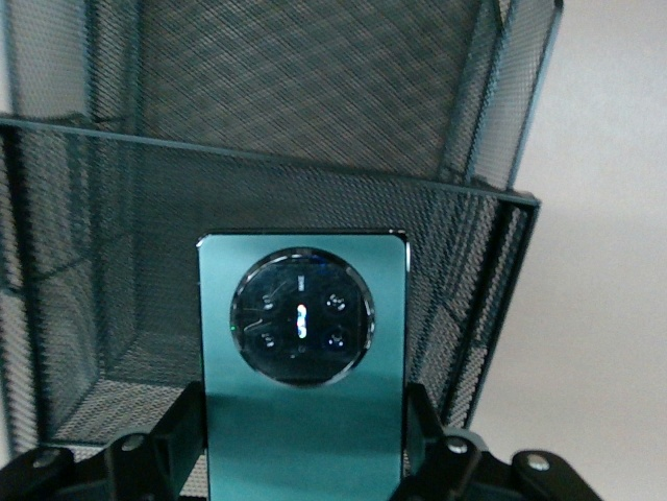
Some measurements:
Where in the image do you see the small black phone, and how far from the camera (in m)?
Can't see any small black phone
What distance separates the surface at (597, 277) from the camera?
0.366 m
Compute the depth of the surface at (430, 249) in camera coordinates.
0.321 m
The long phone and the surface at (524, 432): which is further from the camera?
The surface at (524, 432)
